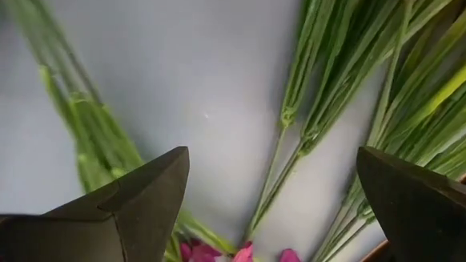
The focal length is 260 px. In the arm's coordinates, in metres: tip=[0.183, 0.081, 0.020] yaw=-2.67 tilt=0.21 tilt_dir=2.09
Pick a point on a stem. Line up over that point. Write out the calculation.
Stem: pixel (250, 230)
Spot straight below the gripper: (275, 120)
Error right in the image ≈ -0.013 m
Error up in the image ≈ -0.088 m
Image right, in the arm's axes = (cos(yaw), sin(yaw)) = (cos(-2.67), sin(-2.67)) = (-0.891, -0.454)
Image up, in the arm's axes = (-sin(yaw), cos(yaw)) = (0.454, -0.891)
Move = error right · image right + error up · image up = -0.013 · (-0.891, -0.454) + (-0.088) · (0.454, -0.891) = (-0.028, 0.084) m
Target = tip + move = (0.183, 0.081) + (-0.028, 0.084) = (0.155, 0.165) m
Distance to move = √((-0.028)² + 0.084²) = 0.089 m
Lined up already (within 0.02 m)? 0.089 ≥ 0.02, so no
